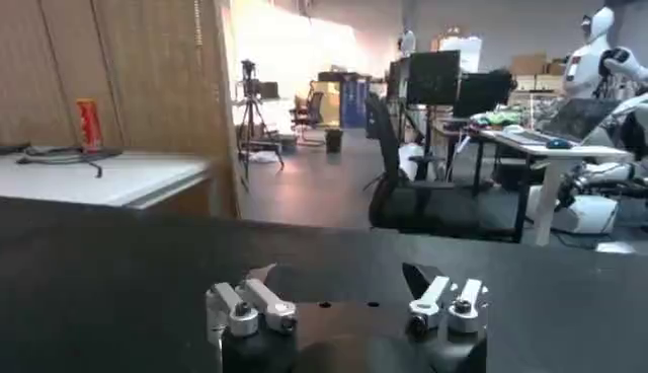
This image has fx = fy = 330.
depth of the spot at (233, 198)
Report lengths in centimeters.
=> Around 122.5 cm
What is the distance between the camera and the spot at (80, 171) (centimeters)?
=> Around 105.9 cm
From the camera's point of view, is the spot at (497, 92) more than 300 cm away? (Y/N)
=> Y
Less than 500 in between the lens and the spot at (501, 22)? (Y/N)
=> Y
